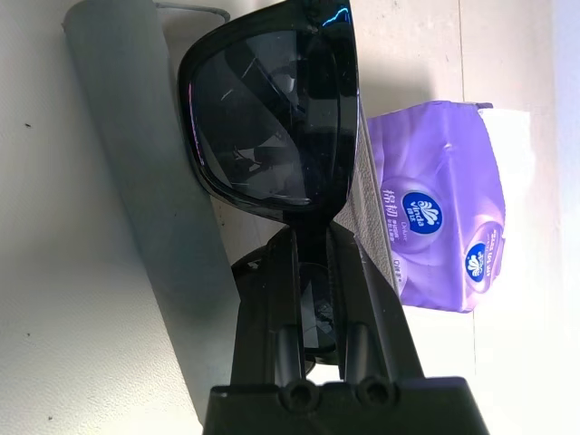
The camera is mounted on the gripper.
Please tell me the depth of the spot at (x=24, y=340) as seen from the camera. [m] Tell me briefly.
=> 0.113 m or so.
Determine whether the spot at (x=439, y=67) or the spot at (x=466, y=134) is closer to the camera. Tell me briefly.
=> The nearer one is the spot at (x=466, y=134).
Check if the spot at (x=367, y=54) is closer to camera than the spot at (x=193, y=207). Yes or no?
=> no
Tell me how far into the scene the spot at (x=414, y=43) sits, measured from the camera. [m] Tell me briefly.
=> Roughly 0.286 m from the viewpoint.
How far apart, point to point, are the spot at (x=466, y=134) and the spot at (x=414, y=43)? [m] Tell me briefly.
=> I'd say 0.135 m.
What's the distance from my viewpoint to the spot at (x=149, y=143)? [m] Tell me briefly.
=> I'd say 0.119 m.
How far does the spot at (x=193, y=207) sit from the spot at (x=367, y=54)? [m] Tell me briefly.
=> Straight line: 0.181 m.
